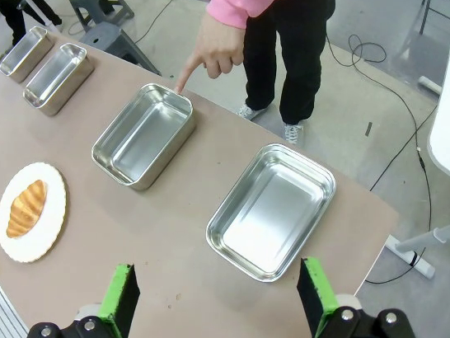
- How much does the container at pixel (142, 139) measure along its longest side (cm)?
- ~19.2 cm
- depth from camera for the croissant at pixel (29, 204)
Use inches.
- ~21.4 in
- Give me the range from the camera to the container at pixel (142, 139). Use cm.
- ~56.5 cm
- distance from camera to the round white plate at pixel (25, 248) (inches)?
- ~21.4 in
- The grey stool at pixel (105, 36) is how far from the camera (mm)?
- ~1399 mm
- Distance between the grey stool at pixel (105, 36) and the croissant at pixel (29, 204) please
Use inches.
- ~47.7 in
